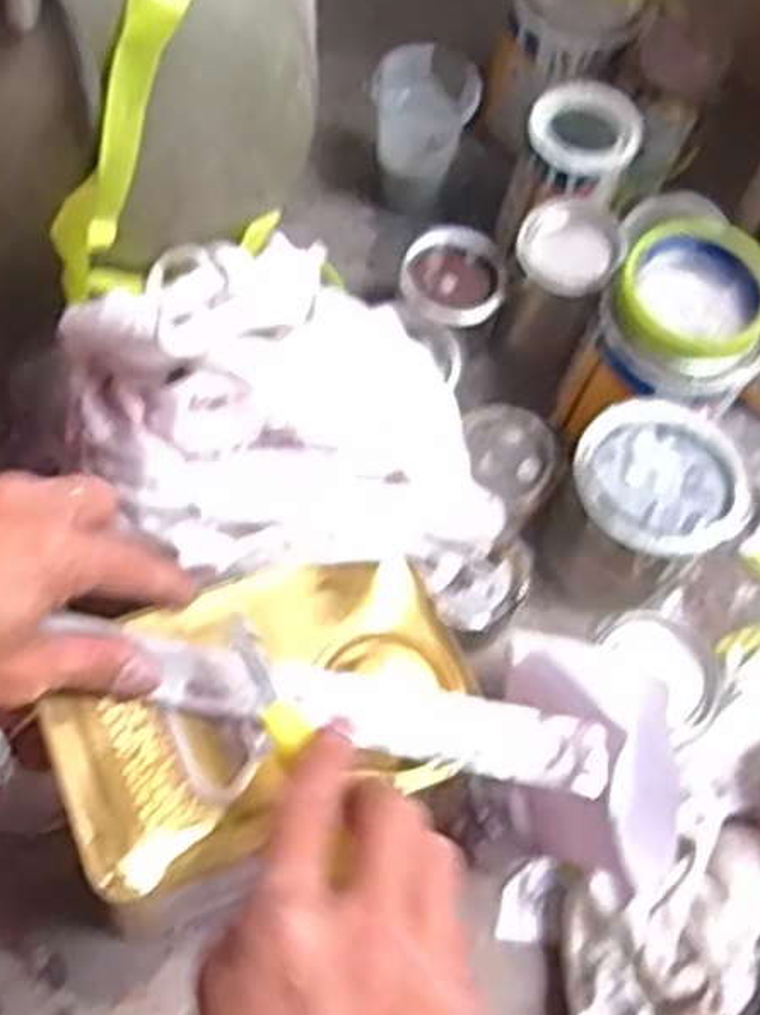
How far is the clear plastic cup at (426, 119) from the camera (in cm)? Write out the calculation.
Endpoints: (456, 52), (388, 207)
Physical size ≈ 13.1 cm
Apparent size = √((456 - 388)² + (207 - 52)²) = 169 px
Focal length ≈ 1120 px
Distance = focal length × physical size / apparent size = 1120 × 13.1 / 169 = 86.8 cm
